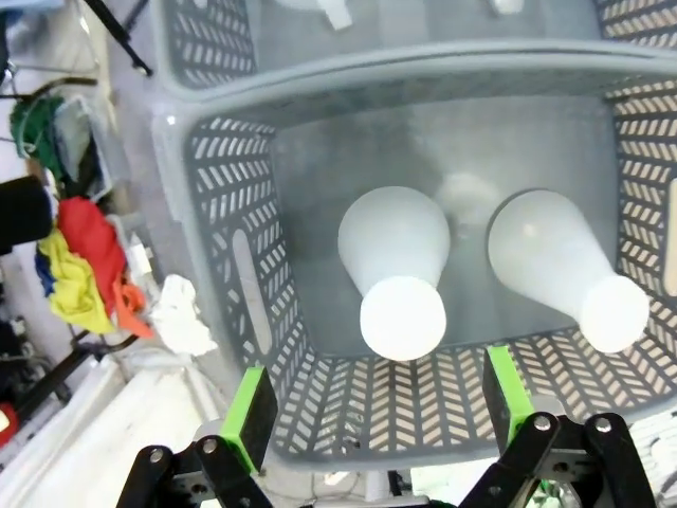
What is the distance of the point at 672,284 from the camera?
201 mm

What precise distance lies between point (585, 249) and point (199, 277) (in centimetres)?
21.8

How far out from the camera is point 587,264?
0.182 metres

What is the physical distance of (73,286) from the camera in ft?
3.554

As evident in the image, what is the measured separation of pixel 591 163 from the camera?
256 millimetres

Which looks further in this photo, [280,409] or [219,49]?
[280,409]

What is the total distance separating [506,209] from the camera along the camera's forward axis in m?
0.270

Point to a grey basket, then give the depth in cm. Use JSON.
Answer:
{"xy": [227, 266], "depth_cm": 20.9}

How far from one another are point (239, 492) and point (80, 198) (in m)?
1.381

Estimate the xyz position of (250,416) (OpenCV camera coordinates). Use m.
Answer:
(-0.032, 0.055, 0.125)

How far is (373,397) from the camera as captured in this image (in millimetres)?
278

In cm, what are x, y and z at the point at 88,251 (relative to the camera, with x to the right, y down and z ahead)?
(-85.7, -3.2, 110.1)

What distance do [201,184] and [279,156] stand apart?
109 mm

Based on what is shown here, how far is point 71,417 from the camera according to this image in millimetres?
1166

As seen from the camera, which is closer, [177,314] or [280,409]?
[280,409]

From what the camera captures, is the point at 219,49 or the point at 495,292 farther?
the point at 495,292

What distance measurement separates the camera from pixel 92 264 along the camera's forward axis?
110.9 cm

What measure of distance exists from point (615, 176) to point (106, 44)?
159.2 cm
